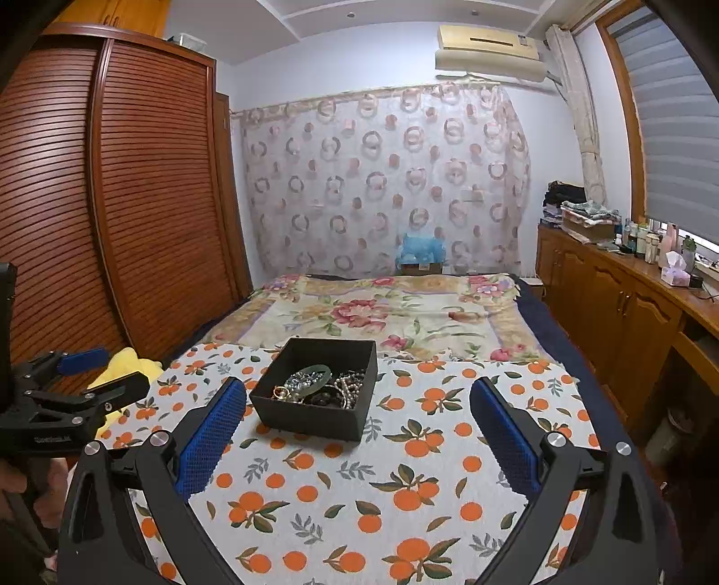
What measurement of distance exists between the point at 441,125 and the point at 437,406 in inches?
81.73

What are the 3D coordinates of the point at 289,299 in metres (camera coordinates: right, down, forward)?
(-0.356, -0.021, 1.398)

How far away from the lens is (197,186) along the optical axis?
1074 mm

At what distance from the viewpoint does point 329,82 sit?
1.699 meters

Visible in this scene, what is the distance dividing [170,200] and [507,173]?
2.142m

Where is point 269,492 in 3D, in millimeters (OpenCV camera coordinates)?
(-92, 195, 228)

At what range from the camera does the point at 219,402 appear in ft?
0.296

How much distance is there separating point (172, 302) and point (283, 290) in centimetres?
62.7

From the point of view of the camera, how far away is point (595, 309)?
1.123m

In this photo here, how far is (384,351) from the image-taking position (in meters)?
0.843

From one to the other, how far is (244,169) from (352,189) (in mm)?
995

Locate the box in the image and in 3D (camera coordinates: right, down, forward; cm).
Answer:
(310, 421), at (-5.3, 13.0, 28.4)

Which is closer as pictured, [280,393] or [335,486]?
[335,486]

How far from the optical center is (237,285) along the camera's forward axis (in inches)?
57.39

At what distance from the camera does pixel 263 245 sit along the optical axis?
234.5 centimetres

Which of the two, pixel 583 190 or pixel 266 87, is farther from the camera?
pixel 266 87

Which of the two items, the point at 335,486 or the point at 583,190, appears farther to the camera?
the point at 583,190

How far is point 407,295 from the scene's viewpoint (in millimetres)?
1361
